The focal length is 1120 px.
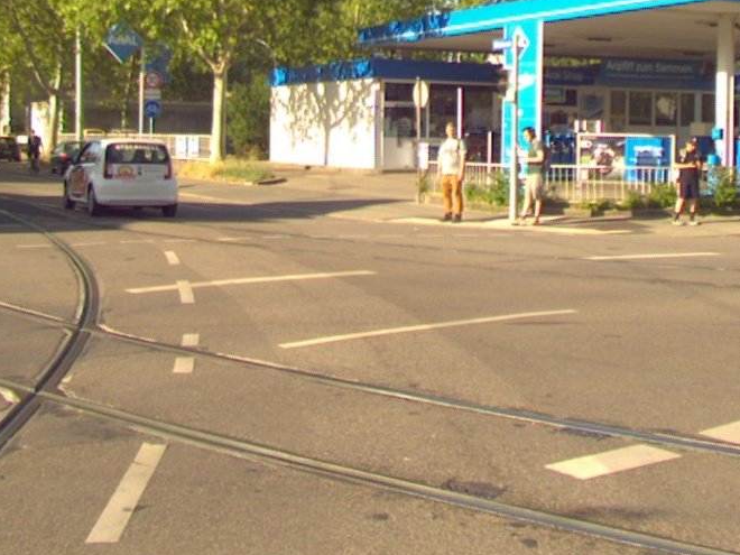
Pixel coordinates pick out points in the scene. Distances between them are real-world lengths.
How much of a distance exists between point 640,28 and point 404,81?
990 centimetres

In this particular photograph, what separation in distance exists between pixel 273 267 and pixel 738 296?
4.75 m

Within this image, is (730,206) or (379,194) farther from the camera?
(379,194)

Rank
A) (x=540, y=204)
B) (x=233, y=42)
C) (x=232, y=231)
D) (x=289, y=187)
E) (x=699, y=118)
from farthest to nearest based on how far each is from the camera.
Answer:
(x=699, y=118), (x=233, y=42), (x=289, y=187), (x=540, y=204), (x=232, y=231)

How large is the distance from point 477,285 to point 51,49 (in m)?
49.6

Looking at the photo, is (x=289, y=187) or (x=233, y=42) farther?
(x=233, y=42)

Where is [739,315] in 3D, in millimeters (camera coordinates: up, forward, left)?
(-281, 9186, -2981)

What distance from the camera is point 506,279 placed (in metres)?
11.1

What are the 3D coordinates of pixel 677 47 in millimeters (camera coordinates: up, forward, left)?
(7688, 38017, -10601)

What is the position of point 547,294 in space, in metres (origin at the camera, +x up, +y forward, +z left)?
(-0.13, 10.16, -1.59)

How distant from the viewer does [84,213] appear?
20.5m

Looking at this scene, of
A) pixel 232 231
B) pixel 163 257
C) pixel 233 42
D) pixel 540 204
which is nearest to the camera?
pixel 163 257

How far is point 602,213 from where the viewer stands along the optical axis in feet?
72.8

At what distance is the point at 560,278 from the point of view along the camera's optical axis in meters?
11.6

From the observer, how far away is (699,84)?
4589 centimetres

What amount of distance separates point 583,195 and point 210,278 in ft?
43.0

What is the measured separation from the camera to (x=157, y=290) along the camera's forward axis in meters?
10.3

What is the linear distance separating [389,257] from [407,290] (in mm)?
3241

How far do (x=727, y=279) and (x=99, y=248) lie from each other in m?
7.51

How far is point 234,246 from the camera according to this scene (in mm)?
14678

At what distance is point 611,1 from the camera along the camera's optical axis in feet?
90.0

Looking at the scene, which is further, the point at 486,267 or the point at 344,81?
the point at 344,81

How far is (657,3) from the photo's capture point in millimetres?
26078
